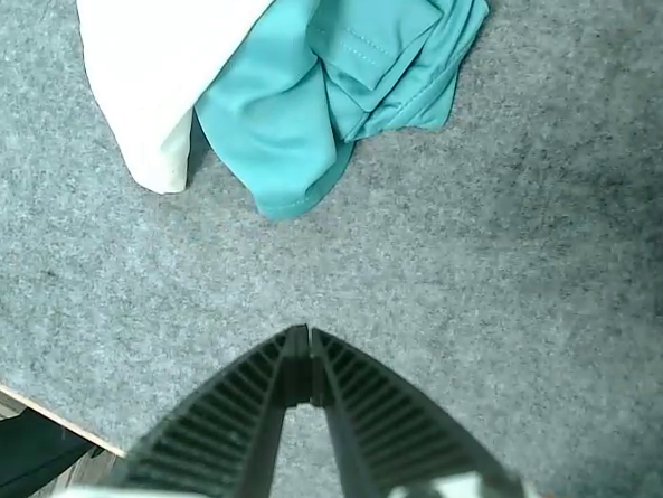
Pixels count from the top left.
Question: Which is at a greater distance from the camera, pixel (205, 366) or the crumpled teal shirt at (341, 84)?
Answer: Pixel (205, 366)

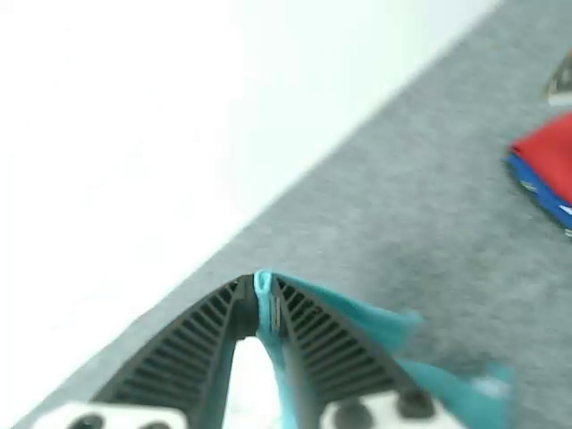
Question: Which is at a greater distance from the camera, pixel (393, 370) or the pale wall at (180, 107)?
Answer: The pale wall at (180, 107)

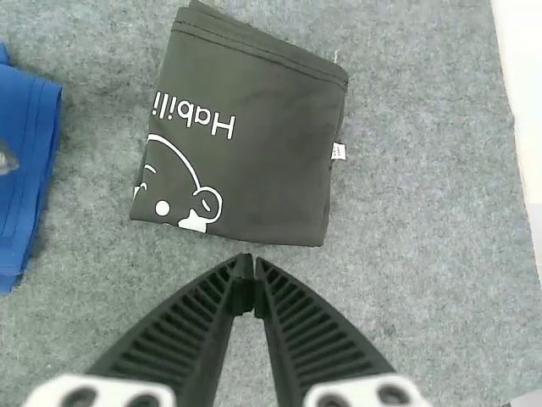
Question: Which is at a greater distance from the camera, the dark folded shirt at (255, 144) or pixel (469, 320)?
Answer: Pixel (469, 320)

